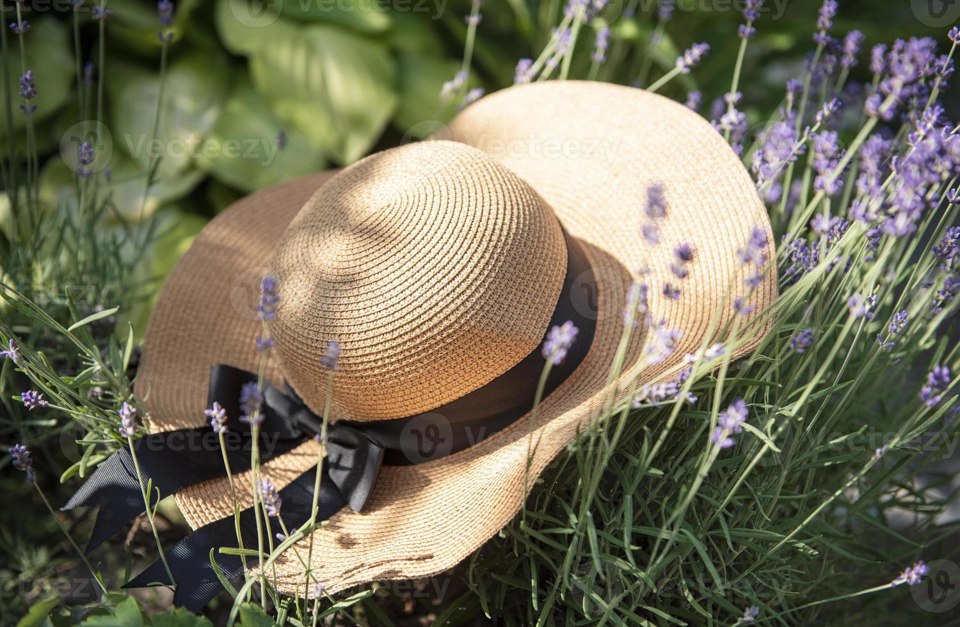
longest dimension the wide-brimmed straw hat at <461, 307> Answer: Around 40.9 centimetres
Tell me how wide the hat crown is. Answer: Around 16.8 centimetres
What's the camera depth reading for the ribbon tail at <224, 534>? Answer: Around 63.1 centimetres
